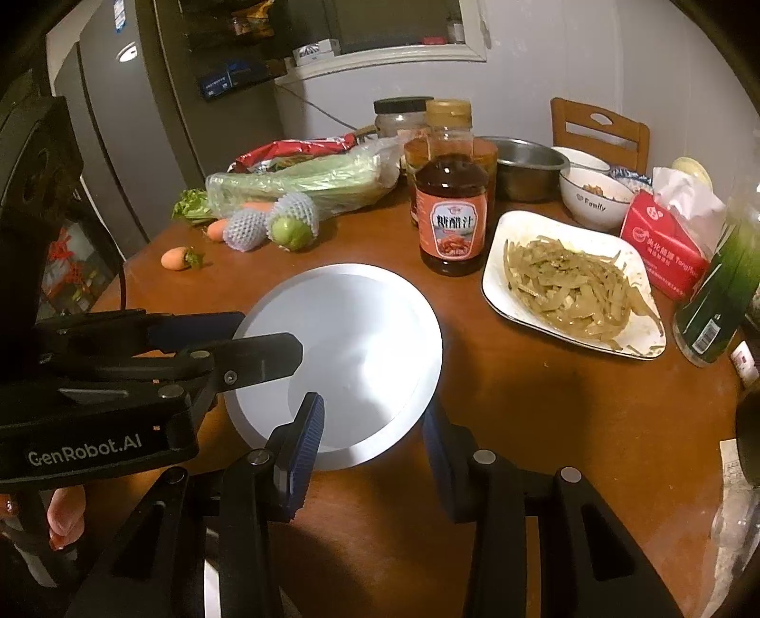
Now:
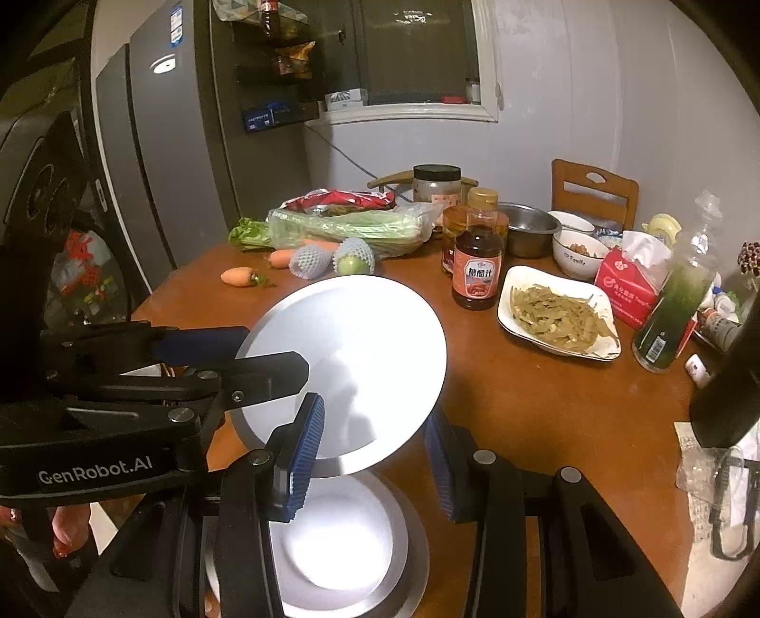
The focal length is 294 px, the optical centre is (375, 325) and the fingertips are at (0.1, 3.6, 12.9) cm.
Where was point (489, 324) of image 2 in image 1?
[476, 297]
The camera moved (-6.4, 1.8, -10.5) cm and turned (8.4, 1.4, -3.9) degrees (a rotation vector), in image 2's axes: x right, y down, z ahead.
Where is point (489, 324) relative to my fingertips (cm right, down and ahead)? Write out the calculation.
Match in image 1: (476, 297)
Lens distortion: too large to triangulate
Depth ≈ 34.9 cm
Right of the camera ≈ 14.4 cm
Down from the camera ≈ -0.1 cm
Offset = (right, down, depth) - fingertips = (14.4, -0.1, 34.9) - (0.1, 3.6, 12.9) = (14.3, -3.7, 22.0) cm
Is that point where the fingertips would close? no
